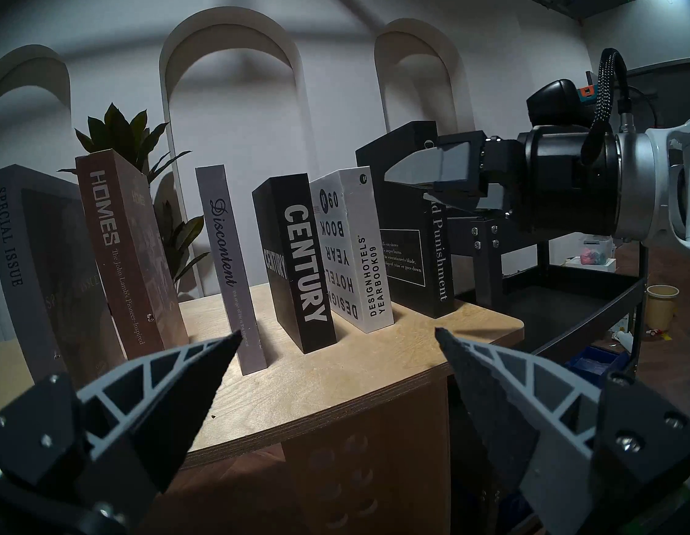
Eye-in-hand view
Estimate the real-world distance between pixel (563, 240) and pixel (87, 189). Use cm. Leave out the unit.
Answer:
375
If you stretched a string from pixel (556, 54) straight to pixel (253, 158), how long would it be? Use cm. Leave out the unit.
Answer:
359
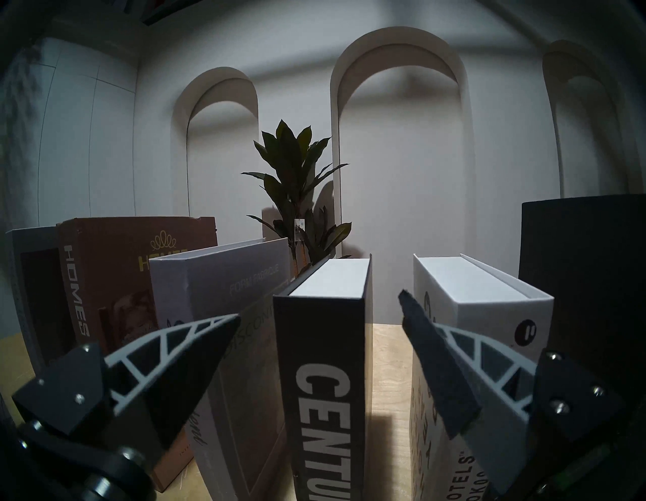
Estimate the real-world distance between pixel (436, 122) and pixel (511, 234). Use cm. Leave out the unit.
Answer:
80
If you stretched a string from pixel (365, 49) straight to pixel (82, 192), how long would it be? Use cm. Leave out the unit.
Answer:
219
